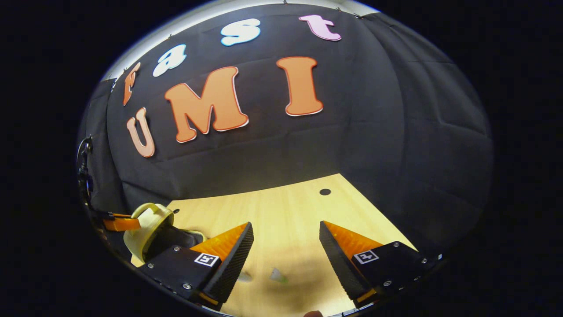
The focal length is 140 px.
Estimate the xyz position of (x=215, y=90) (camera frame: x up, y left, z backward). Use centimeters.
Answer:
(33.9, 27.4, -47.2)

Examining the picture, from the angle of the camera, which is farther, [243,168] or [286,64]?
[243,168]

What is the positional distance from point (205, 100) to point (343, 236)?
65.5 centimetres

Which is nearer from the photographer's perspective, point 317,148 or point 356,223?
point 356,223

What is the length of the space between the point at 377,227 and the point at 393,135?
49.3 centimetres

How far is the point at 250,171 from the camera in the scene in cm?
69.8

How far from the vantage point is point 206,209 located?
645 mm

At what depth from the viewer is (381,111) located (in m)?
0.533

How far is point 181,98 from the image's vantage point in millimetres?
456

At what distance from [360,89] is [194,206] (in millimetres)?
1147

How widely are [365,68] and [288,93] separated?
0.457m

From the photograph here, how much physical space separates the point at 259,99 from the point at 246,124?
13.3cm

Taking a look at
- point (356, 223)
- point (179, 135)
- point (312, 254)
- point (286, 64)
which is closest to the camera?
point (312, 254)

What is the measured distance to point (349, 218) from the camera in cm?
43.2

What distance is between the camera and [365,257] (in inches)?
2.40

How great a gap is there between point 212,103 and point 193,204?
0.648m

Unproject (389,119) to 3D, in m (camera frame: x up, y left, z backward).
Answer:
(0.240, -0.523, -0.512)

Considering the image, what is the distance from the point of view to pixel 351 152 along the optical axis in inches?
27.72

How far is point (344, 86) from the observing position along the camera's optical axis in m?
0.525

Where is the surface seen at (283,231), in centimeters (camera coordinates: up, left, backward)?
(-27.1, -0.7, -44.7)

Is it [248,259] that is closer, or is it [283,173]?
[248,259]

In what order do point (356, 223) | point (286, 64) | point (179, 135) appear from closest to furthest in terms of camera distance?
point (356, 223) → point (286, 64) → point (179, 135)

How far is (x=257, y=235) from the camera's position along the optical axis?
44.5 centimetres
